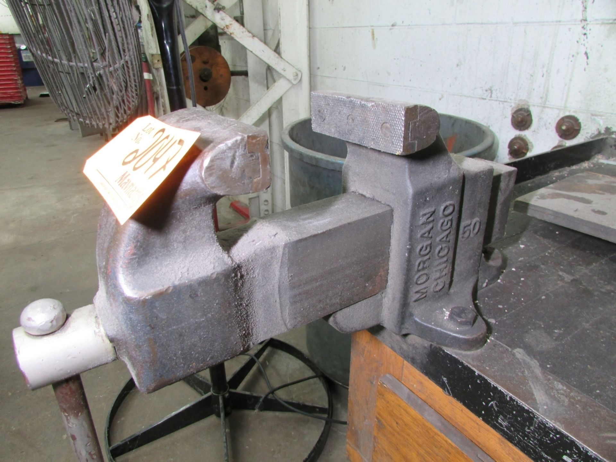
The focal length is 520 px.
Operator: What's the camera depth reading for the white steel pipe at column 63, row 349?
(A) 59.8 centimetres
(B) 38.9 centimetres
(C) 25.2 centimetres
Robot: (A)
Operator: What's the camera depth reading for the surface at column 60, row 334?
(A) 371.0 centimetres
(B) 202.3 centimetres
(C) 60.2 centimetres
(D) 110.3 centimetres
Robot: (C)
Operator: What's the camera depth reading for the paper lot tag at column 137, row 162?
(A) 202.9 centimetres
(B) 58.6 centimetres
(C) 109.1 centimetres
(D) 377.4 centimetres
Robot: (B)
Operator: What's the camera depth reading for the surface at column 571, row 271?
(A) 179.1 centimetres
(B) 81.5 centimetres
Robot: (B)
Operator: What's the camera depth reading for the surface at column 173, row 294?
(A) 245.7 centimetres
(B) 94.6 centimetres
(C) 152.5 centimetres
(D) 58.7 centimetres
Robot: (D)
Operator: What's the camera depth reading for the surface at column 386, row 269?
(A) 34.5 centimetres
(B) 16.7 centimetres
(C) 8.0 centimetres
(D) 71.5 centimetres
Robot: (D)
